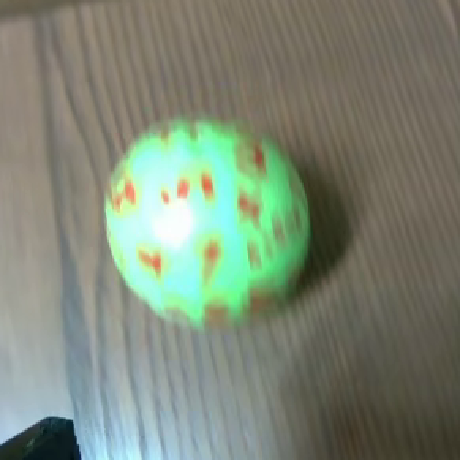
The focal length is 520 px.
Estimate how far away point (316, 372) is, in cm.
19.3
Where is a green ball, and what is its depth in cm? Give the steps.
Location: (204, 201)
Endpoints: (106, 222), (309, 222)
Size in pixels = 309 - 106 = 203 px
Physical size ≈ 6.1 cm
Distance from the camera = focal length × physical size / size in pixels = 520 × 6.1 / 203 = 15.6 cm
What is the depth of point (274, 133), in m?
0.224
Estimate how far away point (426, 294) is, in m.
0.201
